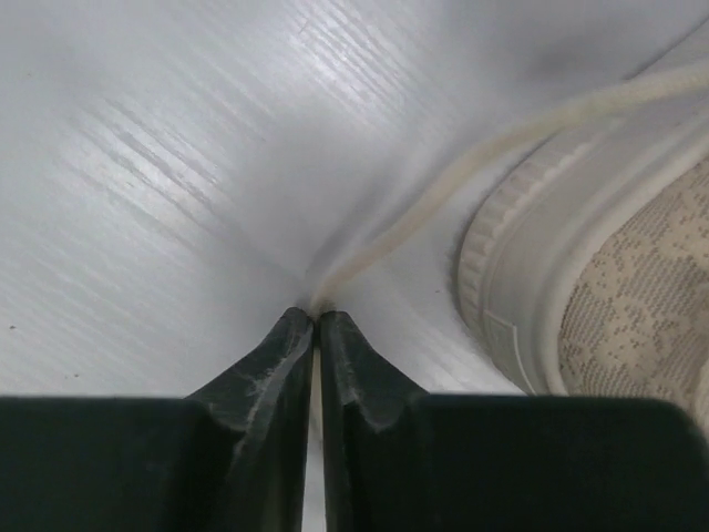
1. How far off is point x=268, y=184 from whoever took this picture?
14 centimeters.
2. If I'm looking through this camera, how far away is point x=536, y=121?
14 centimeters.
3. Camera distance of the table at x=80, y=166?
13 centimeters.
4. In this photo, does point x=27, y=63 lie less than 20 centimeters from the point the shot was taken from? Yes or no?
Yes.
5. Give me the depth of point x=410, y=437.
4 centimeters.
